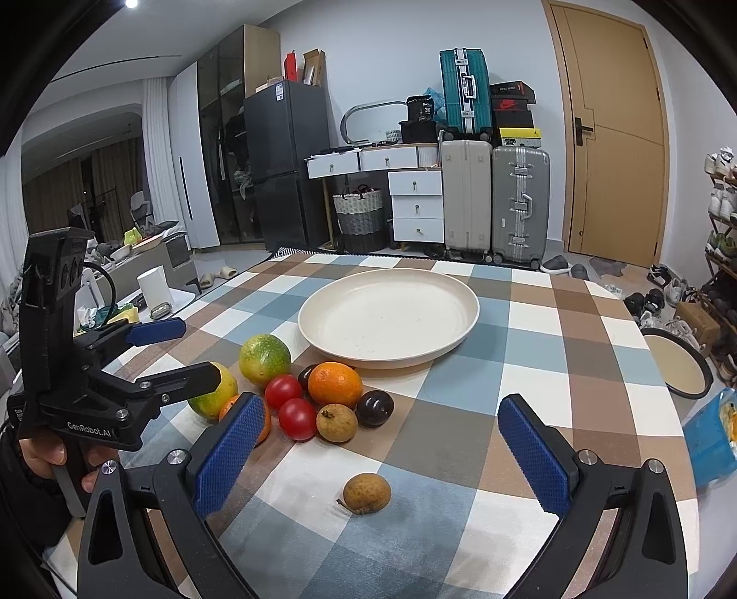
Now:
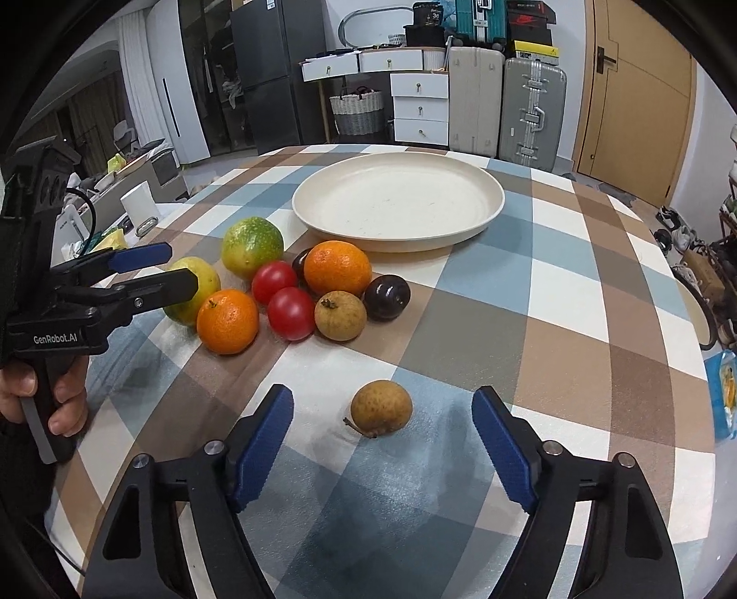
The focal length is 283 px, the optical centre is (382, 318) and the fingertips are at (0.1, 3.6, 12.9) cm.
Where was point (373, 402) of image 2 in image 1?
[359, 488]
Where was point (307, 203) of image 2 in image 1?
[309, 322]
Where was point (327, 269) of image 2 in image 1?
[326, 386]
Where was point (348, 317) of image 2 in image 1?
[342, 425]
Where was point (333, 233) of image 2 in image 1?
[332, 353]
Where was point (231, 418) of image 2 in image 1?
[245, 495]
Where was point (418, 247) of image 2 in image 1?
[402, 364]
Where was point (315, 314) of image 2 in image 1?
[316, 421]
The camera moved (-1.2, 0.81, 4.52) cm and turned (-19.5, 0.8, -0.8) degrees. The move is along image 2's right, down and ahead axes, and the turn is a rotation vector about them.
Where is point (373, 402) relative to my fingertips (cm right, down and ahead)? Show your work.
In image 1: (359, 488)
Lens distortion: too large to triangulate
Depth by eye: about 11.9 cm
Right of the camera: about -0.4 cm
Down from the camera: about 3.7 cm
From the fingertips = (right, down, depth) - fingertips = (-0.4, 3.7, 11.9) - (0.1, 3.6, 12.9) = (-0.5, 0.1, -1.0) cm
Between the fingers? yes
